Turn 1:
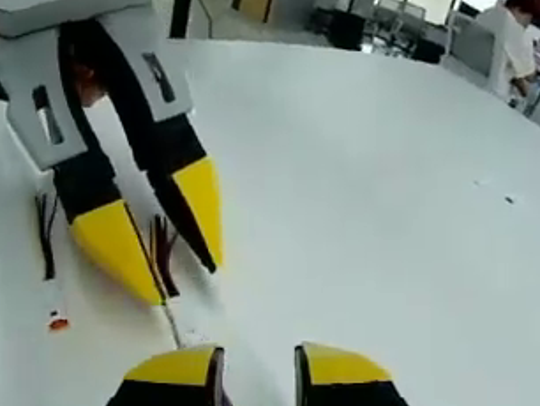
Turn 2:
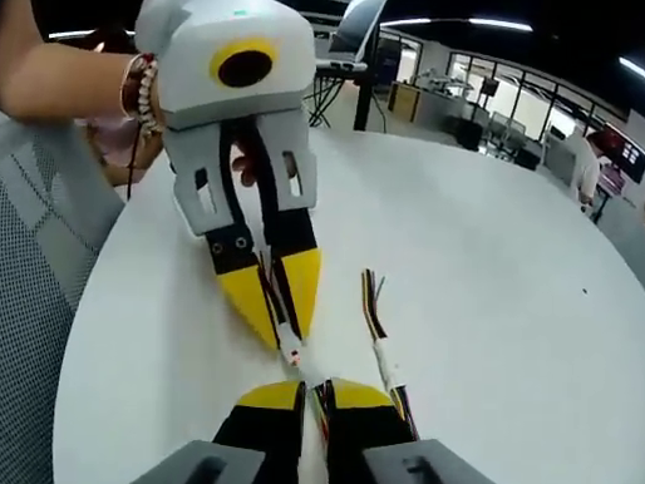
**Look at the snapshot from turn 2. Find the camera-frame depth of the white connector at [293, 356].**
approximately 5.7 inches

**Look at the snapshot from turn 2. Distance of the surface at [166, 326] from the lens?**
approximately 5.9 inches

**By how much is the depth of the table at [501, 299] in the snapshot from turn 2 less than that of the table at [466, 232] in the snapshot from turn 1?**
2.9 inches

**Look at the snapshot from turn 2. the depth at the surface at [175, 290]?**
approximately 6.9 inches

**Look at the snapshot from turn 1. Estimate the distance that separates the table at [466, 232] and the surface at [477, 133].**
approximately 12.8 inches

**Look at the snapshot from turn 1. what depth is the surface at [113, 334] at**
approximately 6.0 inches

